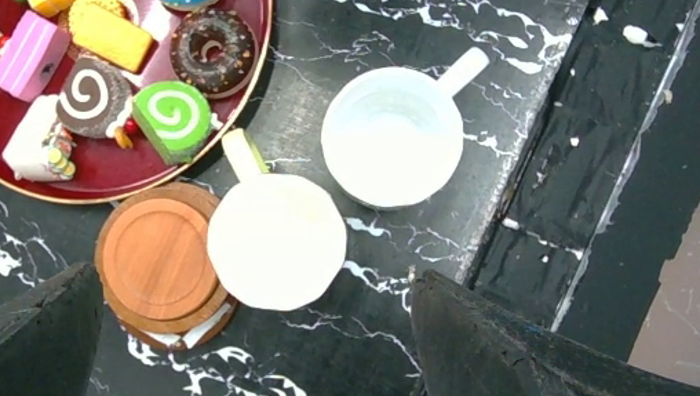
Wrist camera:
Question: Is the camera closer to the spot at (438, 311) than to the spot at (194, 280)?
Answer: yes

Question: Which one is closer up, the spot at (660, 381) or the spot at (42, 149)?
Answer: spot at (660, 381)

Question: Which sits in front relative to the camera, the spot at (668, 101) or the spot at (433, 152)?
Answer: spot at (433, 152)

